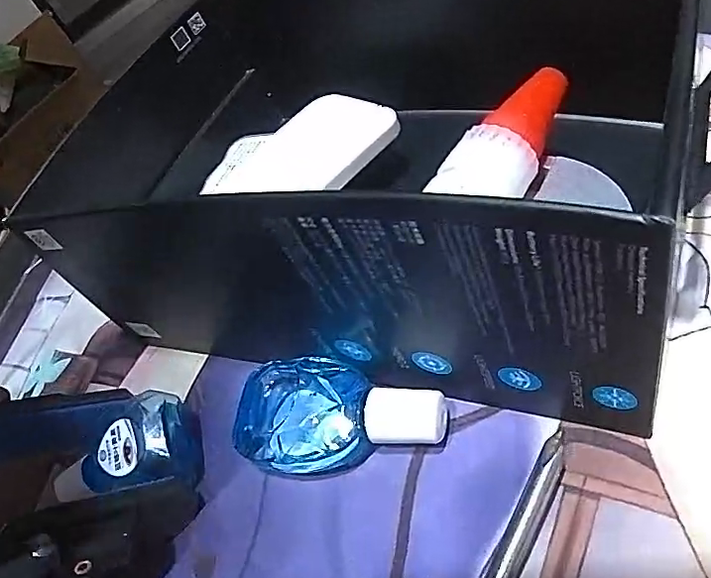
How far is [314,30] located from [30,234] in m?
0.12

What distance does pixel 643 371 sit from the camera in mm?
106

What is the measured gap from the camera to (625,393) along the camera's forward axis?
0.12 metres

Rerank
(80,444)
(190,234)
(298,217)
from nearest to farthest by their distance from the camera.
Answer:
(298,217) < (190,234) < (80,444)

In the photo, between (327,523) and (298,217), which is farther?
(327,523)

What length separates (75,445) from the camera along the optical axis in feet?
0.56

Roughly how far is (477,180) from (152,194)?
0.12m

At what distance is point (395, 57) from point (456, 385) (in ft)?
0.43

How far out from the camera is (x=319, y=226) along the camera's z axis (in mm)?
110

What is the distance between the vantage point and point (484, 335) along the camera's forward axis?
0.12 m

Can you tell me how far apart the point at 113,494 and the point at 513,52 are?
179 millimetres

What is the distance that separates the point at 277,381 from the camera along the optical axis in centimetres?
16.3

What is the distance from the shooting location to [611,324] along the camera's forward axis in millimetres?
99

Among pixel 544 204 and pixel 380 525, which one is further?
pixel 380 525

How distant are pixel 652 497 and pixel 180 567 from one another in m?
0.13

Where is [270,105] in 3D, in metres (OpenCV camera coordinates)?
(-0.038, -0.080, 0.254)

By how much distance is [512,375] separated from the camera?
129 millimetres

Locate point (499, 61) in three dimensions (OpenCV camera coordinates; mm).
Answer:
(45, -81, 197)

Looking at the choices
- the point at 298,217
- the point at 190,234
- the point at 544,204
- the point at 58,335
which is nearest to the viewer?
the point at 544,204

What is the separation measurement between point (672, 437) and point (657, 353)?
0.04 m

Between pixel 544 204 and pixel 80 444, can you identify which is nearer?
pixel 544 204

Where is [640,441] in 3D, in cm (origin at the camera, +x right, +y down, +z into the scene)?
(6.6, 3.4, 12.7)

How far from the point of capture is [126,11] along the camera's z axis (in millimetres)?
2139
